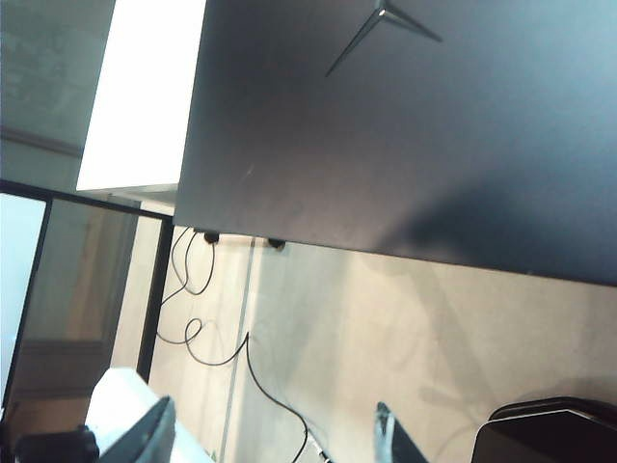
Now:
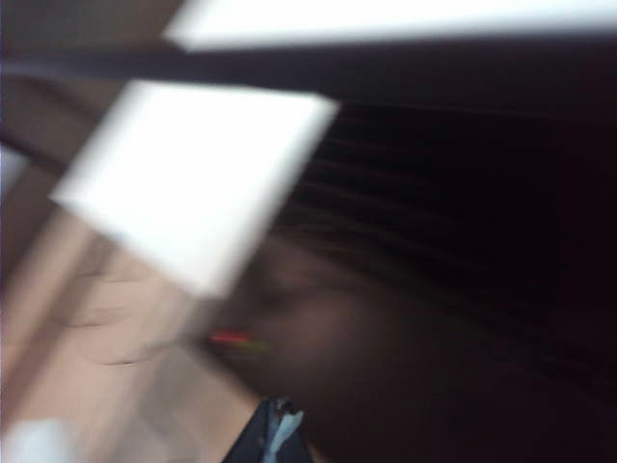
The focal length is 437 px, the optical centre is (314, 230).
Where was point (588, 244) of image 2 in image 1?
out of view
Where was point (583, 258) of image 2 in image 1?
out of view
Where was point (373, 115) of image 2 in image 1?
out of view
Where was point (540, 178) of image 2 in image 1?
out of view
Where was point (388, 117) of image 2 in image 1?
out of view
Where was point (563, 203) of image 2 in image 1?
out of view
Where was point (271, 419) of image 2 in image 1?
on the gripper
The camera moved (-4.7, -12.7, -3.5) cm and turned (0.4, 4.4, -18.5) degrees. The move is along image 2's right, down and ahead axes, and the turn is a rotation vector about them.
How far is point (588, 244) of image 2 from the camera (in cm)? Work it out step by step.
Same point in image 1: out of view, so can't triangulate
Depth ~ 20.4 cm
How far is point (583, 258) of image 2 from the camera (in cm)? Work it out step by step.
Same point in image 1: out of view, so can't triangulate
Depth ~ 20.2 cm
